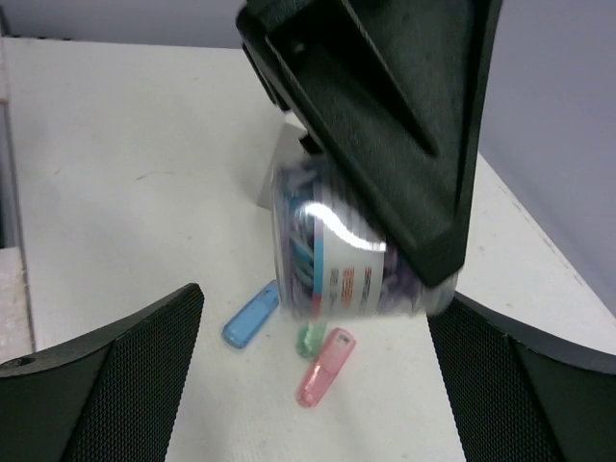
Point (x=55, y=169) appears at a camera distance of three hundred ninety-nine millimetres.
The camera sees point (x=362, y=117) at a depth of ninety millimetres.
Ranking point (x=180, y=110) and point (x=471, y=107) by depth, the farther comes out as point (x=180, y=110).
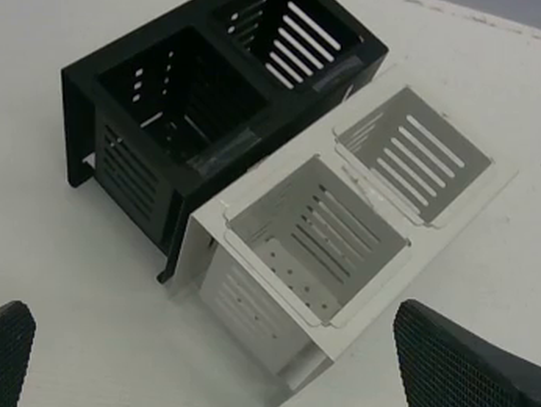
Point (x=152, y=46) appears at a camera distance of three hundred sixty-eight millimetres.
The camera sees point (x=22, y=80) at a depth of four hundred eighty-nine millimetres.
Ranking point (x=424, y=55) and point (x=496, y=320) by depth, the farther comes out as point (x=424, y=55).
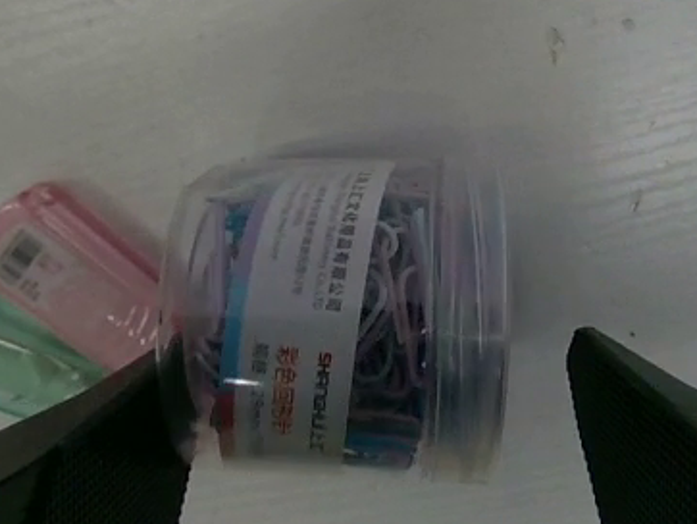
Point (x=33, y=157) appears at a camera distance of one hundred sixty-nine millimetres.
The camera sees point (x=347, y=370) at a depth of one hundred fourteen millimetres.
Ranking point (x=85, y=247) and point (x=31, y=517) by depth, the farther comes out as point (x=85, y=247).
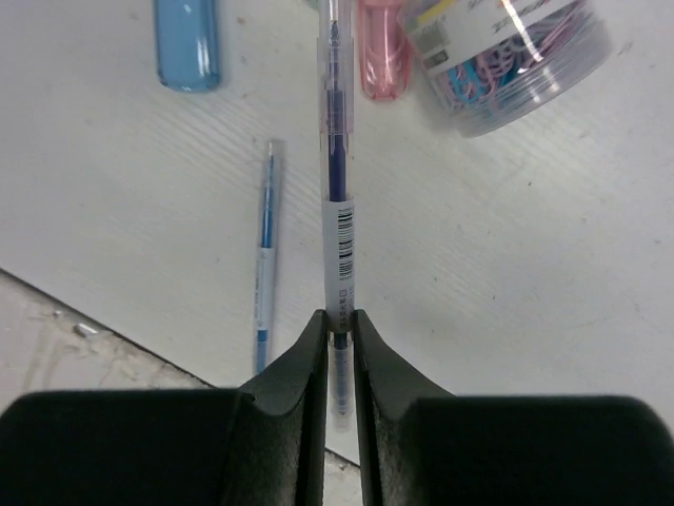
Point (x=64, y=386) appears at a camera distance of two hundred fifty-six millimetres.
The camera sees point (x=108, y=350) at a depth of two hundred forty-five millimetres.
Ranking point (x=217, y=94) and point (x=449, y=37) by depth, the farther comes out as point (x=217, y=94).
